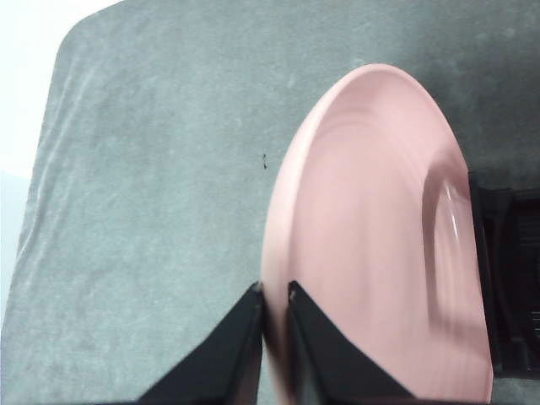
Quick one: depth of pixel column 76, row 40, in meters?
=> 0.586
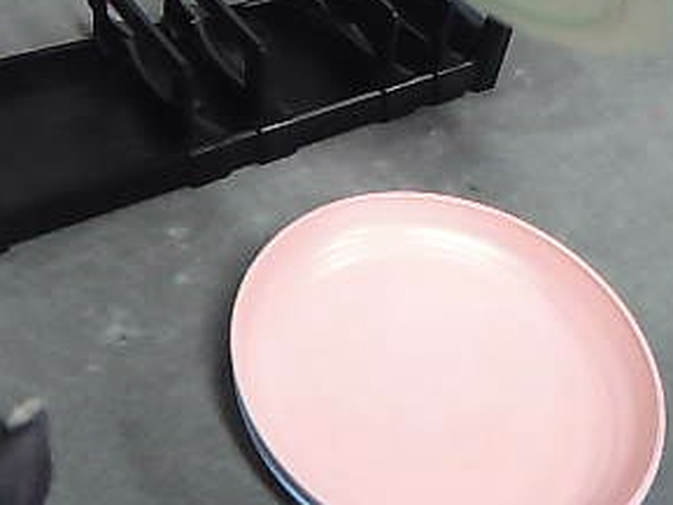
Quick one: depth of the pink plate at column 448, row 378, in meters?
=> 0.503
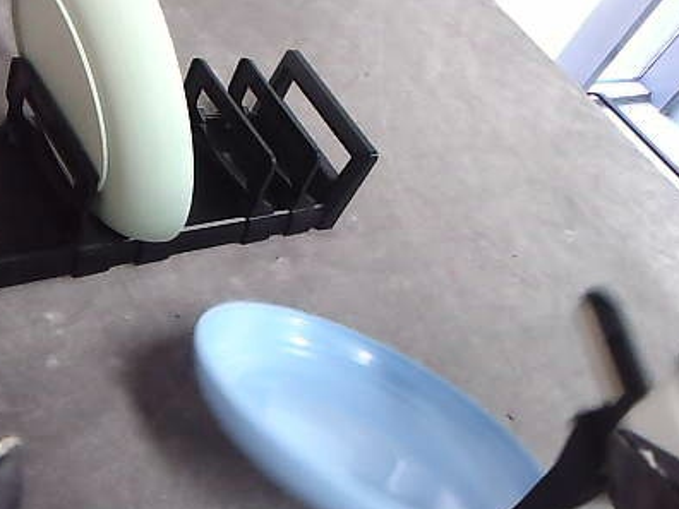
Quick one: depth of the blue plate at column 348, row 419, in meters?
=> 0.437
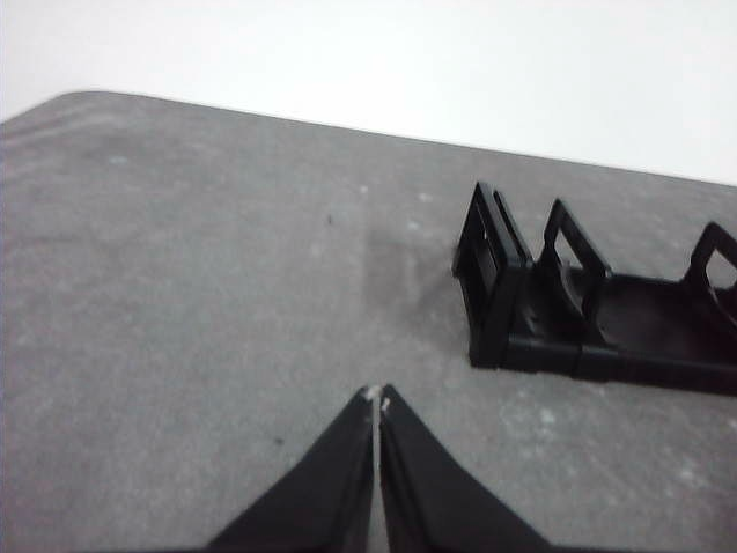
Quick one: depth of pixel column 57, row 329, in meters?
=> 0.303
